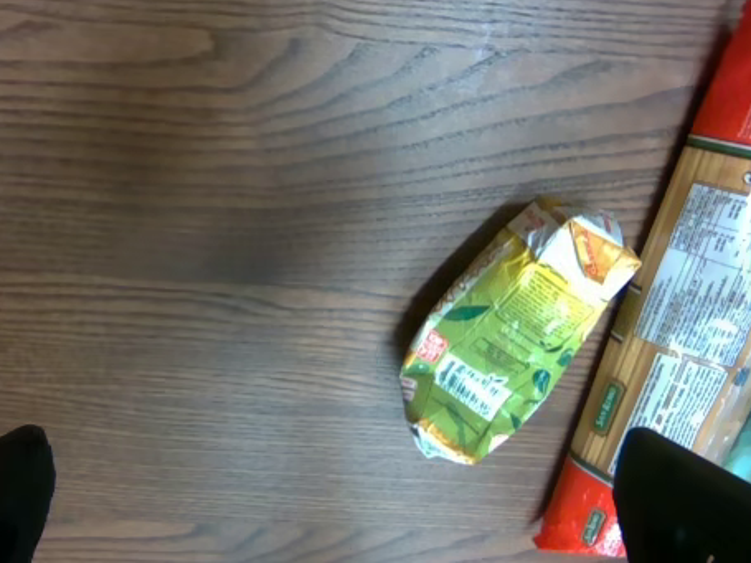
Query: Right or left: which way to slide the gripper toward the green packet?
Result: Right.
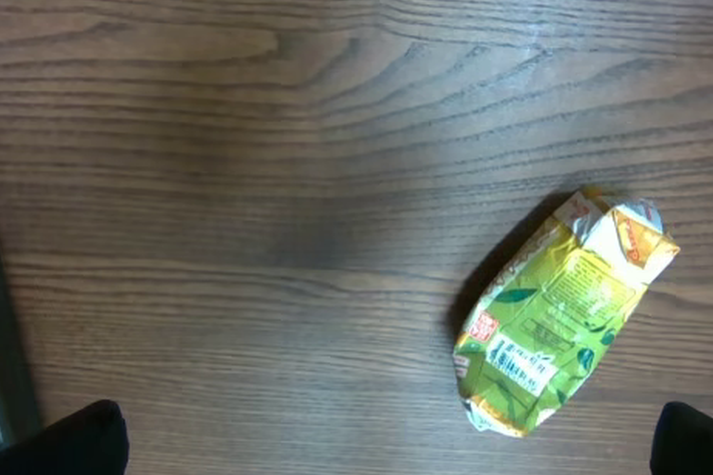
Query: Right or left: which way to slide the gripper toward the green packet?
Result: Right.
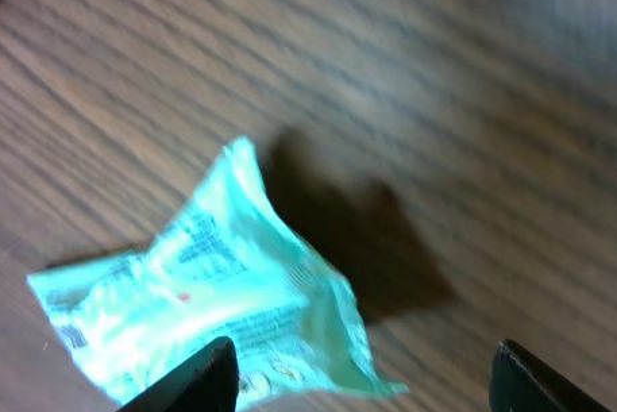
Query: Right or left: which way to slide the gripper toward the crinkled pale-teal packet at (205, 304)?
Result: Left.
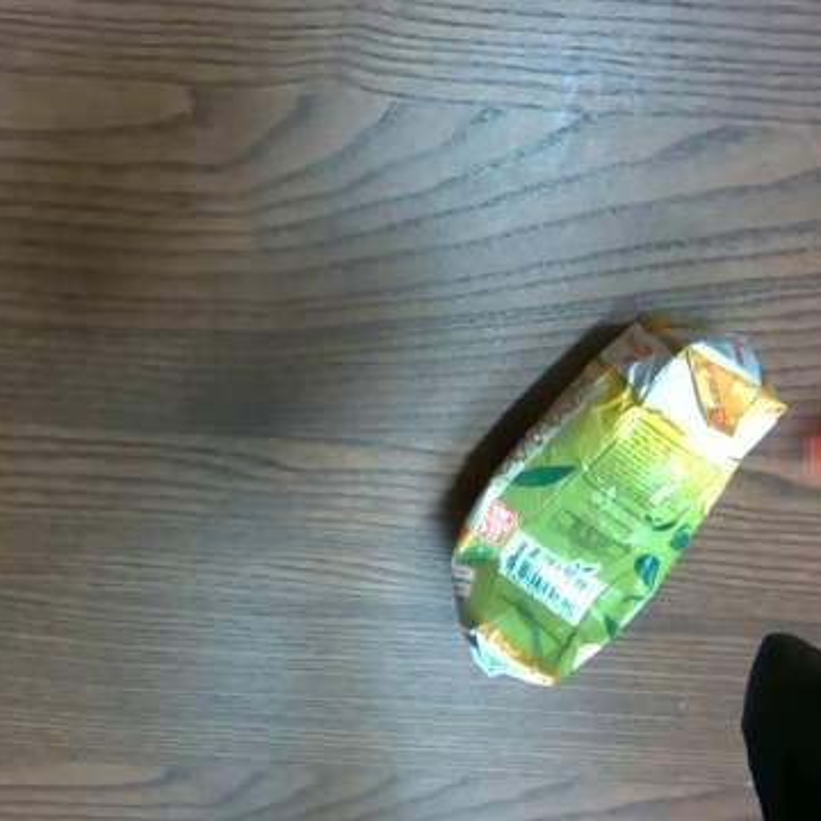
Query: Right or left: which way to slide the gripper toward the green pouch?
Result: Right.
